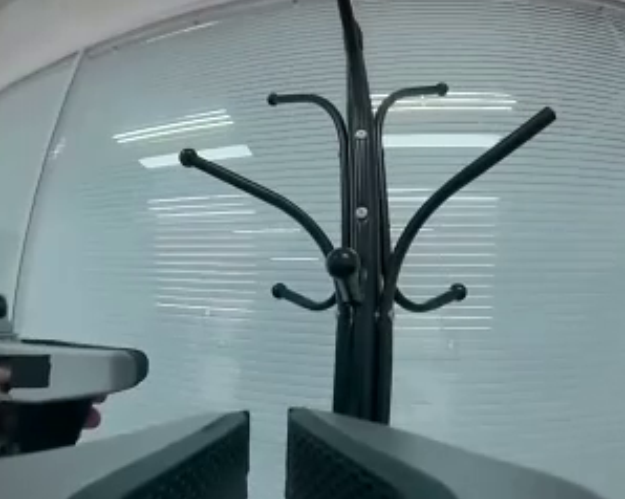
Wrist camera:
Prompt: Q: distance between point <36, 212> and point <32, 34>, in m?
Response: 1.129

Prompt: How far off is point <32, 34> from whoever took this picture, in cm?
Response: 113.5

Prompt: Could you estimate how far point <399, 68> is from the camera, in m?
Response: 0.880

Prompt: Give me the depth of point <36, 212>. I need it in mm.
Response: 961

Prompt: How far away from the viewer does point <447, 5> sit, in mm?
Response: 919

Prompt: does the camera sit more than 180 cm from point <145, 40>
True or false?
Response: False.

